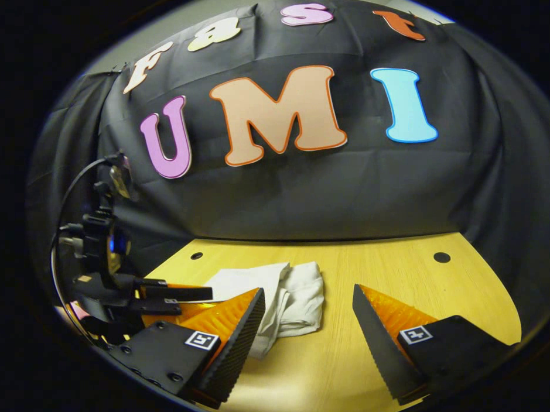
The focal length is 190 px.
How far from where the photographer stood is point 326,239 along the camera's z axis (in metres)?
0.58

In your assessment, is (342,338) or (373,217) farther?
(373,217)

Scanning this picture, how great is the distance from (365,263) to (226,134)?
1.898 ft

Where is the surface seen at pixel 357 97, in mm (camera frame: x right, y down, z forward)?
(206, -341, 392)

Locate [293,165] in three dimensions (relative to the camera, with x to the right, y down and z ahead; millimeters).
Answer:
(50, -128, 511)

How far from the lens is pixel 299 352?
23.9 centimetres

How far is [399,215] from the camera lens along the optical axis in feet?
1.51

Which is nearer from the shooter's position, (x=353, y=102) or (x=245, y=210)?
(x=353, y=102)

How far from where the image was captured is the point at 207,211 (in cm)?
66.7

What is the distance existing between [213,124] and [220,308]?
0.55 metres

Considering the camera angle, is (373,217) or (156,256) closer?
(373,217)

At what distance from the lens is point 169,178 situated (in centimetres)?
62.5

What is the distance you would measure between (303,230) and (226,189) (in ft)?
0.95

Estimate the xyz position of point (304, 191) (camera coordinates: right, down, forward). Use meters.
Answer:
(0.084, -0.049, 0.531)

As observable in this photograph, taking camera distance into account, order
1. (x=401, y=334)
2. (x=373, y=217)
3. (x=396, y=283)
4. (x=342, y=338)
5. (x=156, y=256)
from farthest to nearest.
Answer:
(x=156, y=256)
(x=373, y=217)
(x=396, y=283)
(x=342, y=338)
(x=401, y=334)

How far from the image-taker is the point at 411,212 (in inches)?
17.49

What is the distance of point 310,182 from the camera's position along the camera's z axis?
516 millimetres

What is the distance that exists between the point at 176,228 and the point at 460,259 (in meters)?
1.07

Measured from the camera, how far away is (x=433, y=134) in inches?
13.62

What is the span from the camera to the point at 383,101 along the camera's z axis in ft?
1.22

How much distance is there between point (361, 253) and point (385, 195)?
8.14 inches

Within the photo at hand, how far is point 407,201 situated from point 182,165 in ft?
2.37

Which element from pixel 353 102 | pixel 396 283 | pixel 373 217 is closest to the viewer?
pixel 396 283
